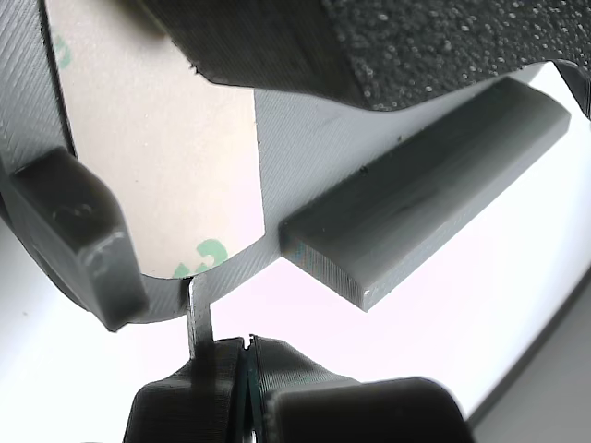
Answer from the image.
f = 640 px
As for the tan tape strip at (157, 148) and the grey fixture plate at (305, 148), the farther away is the grey fixture plate.
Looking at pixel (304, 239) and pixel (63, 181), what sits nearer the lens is pixel (63, 181).
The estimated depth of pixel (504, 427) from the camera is 0.695 metres.
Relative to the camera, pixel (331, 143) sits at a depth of 0.119 metres.
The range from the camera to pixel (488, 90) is 0.157 metres.
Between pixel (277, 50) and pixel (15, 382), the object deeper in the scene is pixel (15, 382).
